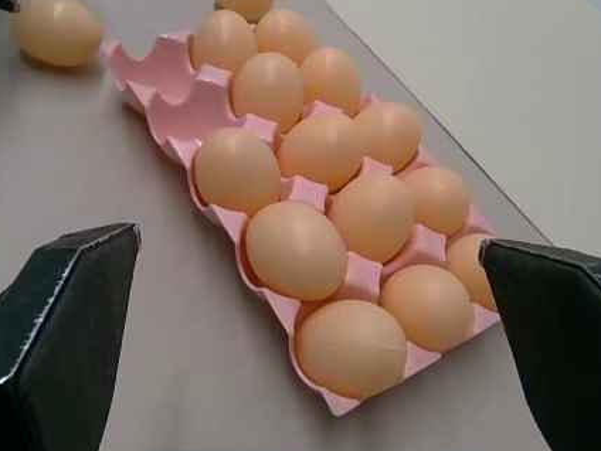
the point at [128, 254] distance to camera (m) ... 0.10
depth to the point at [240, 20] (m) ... 0.33
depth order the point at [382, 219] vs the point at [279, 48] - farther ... point at [279, 48]
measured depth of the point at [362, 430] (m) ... 0.23
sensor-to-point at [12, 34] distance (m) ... 0.32
